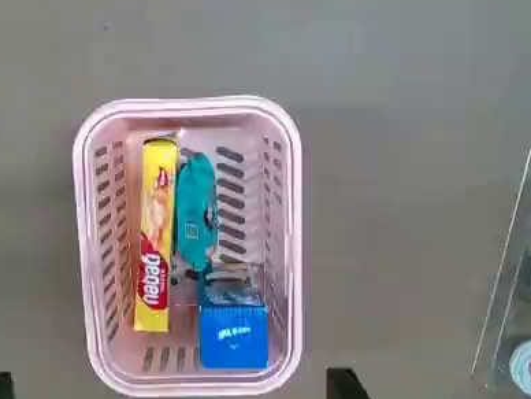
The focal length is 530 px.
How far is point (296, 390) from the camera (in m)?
0.655
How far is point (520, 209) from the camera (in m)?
0.612
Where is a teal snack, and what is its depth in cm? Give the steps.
Location: (195, 188)
Edges: (196, 154), (196, 270)
Apparent size = 270 - 154 = 116 px
Actual size: about 12.7 cm
Depth = focal length * actual size / apparent size = 530 * 12.7 / 116 = 58.0 cm
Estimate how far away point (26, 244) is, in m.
0.631
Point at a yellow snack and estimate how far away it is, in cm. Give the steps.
Location: (158, 151)
Edges: (151, 331), (160, 139)
Apparent size = sqrt((160 - 151)^2 + (331 - 139)^2) = 192 px
Actual size: about 19.8 cm
Depth = focal length * actual size / apparent size = 530 * 19.8 / 192 = 54.7 cm
